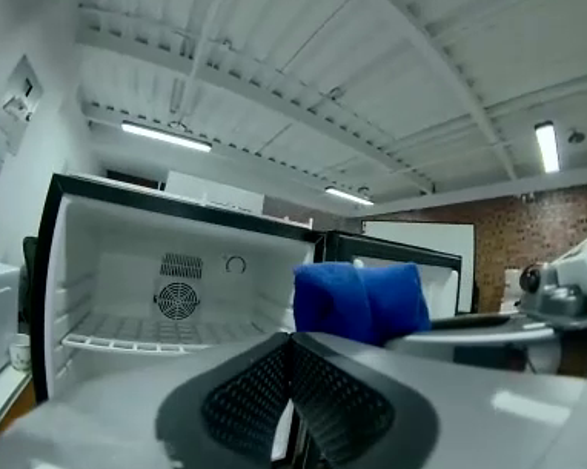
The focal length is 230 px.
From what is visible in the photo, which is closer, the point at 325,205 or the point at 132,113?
the point at 132,113

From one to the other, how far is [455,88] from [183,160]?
380.2cm

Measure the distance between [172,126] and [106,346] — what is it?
11.975ft

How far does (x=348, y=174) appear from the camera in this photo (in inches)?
158.80

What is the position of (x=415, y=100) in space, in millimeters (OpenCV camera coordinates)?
(1282, -1364, 2030)

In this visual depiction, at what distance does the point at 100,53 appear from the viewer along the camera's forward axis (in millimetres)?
1535

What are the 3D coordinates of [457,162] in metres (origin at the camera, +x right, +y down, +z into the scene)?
(2.381, -1.007, 2.885)

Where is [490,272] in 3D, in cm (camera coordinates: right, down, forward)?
(302.1, 63.7, 296.5)

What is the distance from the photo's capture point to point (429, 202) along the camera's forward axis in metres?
3.986

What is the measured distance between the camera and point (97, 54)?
156.4 centimetres

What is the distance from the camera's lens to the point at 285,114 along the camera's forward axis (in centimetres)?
238.4

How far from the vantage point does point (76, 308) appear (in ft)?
1.054

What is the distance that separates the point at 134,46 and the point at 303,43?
1.604 m

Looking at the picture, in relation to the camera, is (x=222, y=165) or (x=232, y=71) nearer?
(x=232, y=71)

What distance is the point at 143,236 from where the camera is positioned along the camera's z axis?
0.440m

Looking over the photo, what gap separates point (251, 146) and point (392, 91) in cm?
232.9

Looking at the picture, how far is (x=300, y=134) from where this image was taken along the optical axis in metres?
3.028

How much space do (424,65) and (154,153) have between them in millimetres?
3832

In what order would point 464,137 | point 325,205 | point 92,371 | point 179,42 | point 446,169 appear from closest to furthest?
point 92,371, point 179,42, point 464,137, point 446,169, point 325,205

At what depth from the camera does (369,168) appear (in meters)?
3.640

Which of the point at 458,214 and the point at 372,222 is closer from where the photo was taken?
the point at 372,222

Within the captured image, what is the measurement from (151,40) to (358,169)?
3.395 m

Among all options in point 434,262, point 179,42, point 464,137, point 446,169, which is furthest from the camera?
point 446,169
